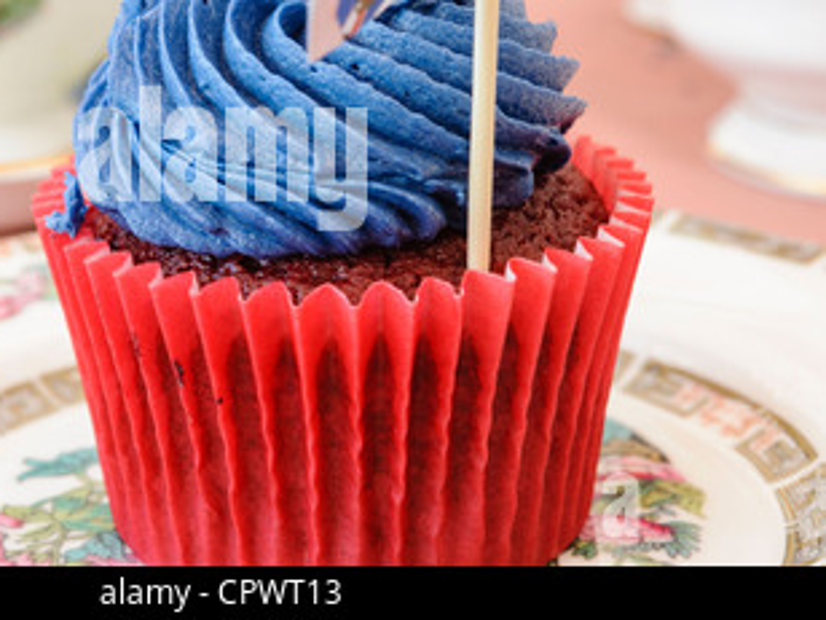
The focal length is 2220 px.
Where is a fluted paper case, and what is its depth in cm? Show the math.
Pixel: (352, 401)
Endpoints: (95, 417), (610, 385)
Apparent size = sqrt((610 - 95)**2 + (417 - 385)**2) = 516 px
True size ~ 6.0 cm
Distance from the camera = focal length * true size / apparent size = 2220 * 6.0 / 516 = 25.8 cm
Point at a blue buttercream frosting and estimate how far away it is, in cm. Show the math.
Pixel: (299, 119)
Endpoints: (89, 81), (572, 119)
Apparent size = sqrt((572 - 89)**2 + (119 - 81)**2) = 484 px
True size ~ 5.5 cm
Distance from the camera = focal length * true size / apparent size = 2220 * 5.5 / 484 = 25.2 cm
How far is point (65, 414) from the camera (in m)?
0.302
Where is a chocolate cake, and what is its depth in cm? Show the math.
Pixel: (400, 264)
Endpoints: (100, 237), (604, 221)
Apparent size = sqrt((604 - 100)**2 + (237 - 221)**2) = 504 px
True size ~ 5.8 cm
Distance from the camera = focal length * true size / apparent size = 2220 * 5.8 / 504 = 25.5 cm
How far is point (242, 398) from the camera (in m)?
0.256
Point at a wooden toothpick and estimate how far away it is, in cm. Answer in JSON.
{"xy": [484, 116], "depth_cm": 24.4}
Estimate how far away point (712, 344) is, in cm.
29.9
